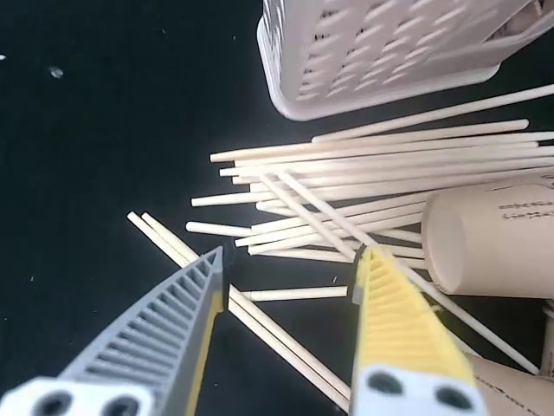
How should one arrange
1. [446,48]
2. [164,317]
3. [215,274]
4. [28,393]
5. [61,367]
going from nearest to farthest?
[28,393] < [164,317] < [215,274] < [446,48] < [61,367]

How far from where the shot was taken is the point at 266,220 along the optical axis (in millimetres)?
234

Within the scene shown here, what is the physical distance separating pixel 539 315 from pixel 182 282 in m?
0.22

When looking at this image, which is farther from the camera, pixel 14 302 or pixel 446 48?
pixel 14 302

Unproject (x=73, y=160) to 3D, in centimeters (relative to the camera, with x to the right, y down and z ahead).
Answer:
(-11.6, -2.5, 23.8)

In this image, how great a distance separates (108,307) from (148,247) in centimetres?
4.1

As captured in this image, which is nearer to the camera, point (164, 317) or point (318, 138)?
point (164, 317)

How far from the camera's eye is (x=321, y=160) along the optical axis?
0.24 metres

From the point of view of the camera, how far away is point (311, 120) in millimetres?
242

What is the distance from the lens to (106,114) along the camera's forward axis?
0.790 feet

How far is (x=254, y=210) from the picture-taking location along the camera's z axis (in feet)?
0.77

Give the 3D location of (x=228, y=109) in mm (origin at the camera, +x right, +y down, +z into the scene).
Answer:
(-23, -57, 242)

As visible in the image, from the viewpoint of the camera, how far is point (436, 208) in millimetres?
202

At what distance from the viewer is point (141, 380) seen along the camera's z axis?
0.08 m

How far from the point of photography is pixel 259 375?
0.738ft

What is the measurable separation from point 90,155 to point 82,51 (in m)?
0.07

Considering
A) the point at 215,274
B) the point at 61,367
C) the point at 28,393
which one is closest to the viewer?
the point at 28,393

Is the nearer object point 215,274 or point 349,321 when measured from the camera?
point 215,274

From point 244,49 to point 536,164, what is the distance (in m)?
0.19

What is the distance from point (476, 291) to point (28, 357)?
0.800 ft

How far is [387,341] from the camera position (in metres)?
0.09

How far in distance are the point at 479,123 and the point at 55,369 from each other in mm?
289

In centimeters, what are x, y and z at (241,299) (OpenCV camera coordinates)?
(-1.4, 5.6, 22.8)
